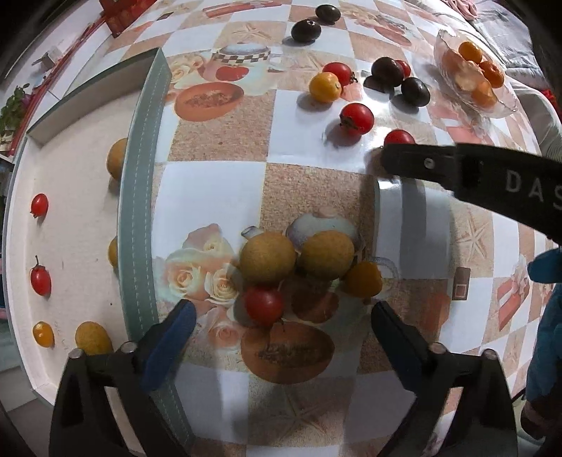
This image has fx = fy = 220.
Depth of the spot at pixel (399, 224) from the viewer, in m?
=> 0.120
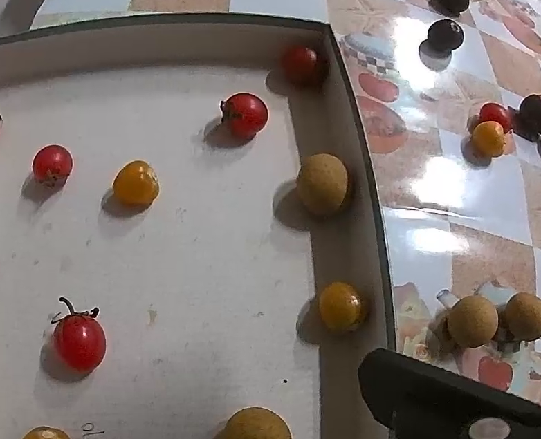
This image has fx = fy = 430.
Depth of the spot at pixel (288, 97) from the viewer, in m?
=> 0.235
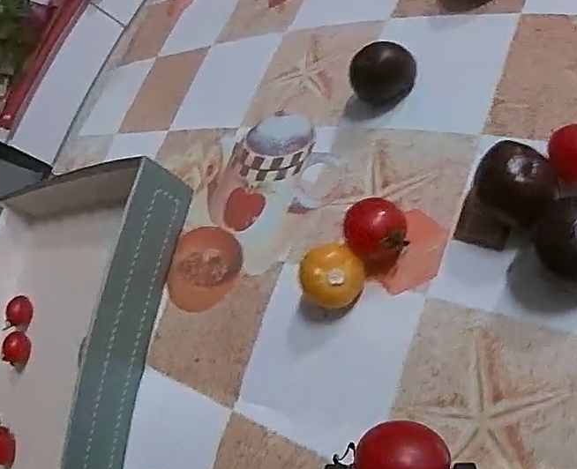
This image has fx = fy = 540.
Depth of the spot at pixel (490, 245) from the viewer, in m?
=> 0.166
